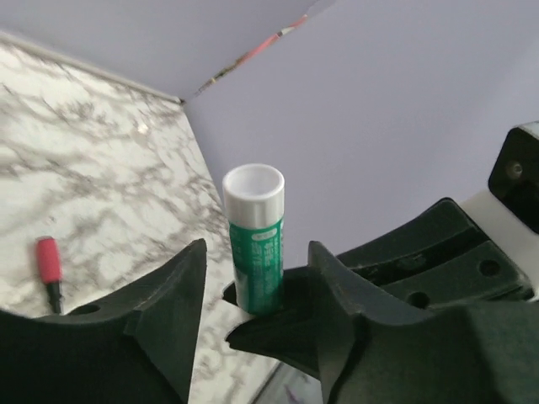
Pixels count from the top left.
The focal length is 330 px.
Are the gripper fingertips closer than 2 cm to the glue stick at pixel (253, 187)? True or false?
False.
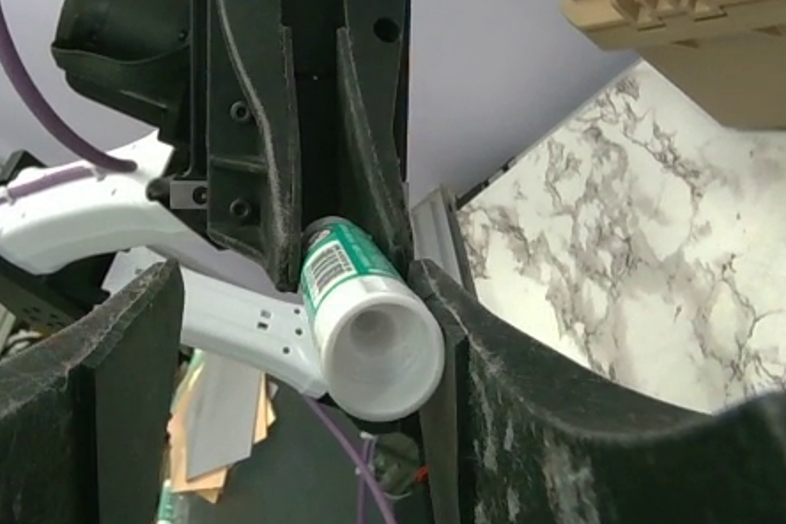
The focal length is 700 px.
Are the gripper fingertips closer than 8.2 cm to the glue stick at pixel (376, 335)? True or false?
True.
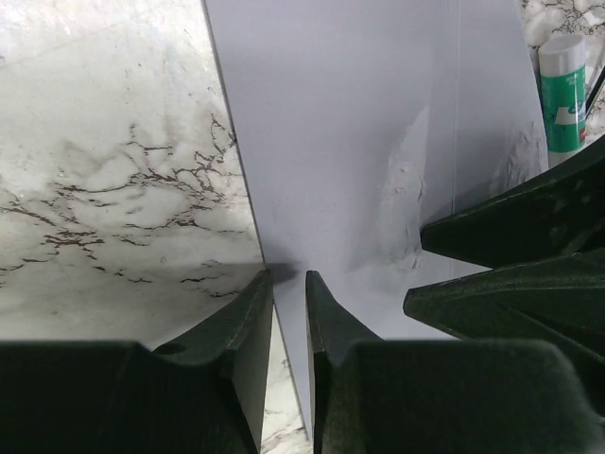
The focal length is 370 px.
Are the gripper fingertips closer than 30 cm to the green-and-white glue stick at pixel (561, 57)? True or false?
True.
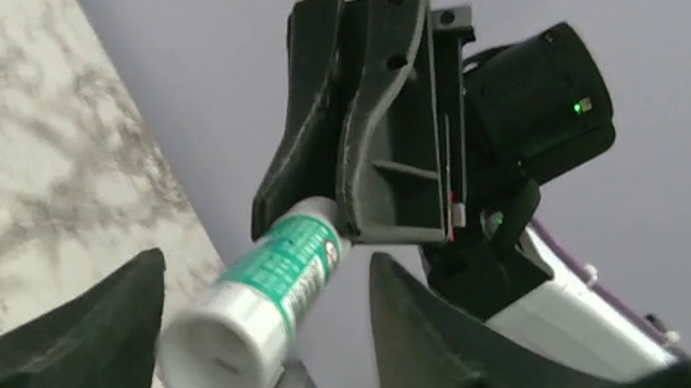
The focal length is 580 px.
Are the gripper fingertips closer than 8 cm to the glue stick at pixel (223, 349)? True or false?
True.
